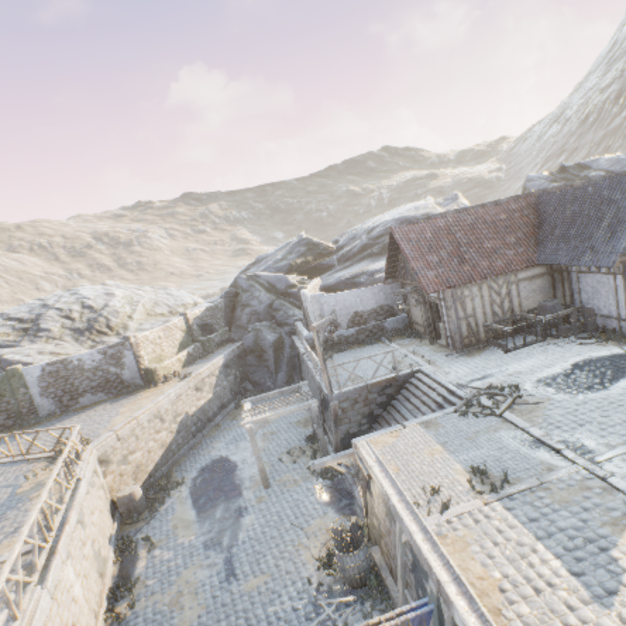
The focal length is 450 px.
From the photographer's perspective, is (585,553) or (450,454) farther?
(450,454)

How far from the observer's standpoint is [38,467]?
18845mm

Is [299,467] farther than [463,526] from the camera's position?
Yes

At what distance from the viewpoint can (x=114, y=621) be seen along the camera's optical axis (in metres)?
13.7

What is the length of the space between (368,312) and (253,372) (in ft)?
35.0

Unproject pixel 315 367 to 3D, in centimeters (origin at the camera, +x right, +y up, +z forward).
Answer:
(16, -262, 2138)

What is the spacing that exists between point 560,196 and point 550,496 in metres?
15.7

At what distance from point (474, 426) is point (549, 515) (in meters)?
4.36

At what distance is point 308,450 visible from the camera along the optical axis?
21.4 meters

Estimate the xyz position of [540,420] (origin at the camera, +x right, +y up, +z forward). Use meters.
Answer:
(6.43, -3.06, 12.19)

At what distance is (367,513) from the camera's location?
46.2ft

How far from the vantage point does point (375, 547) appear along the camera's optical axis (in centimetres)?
1319

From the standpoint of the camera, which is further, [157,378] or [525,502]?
[157,378]

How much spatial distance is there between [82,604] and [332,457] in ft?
26.1

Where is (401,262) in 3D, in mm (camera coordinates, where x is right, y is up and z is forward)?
(4598, 2533, 23058)

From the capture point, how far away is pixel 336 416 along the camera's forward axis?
1862cm

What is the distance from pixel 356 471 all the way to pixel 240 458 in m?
9.93

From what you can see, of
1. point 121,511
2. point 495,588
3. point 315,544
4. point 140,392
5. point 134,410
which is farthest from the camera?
point 140,392

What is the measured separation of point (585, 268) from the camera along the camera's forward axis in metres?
17.7

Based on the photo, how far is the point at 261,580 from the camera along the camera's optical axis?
1373cm

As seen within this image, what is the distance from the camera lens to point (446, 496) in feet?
33.1

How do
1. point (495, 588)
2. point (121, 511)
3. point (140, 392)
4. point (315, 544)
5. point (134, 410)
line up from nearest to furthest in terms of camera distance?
point (495, 588) → point (315, 544) → point (121, 511) → point (134, 410) → point (140, 392)

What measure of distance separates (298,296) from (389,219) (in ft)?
41.9
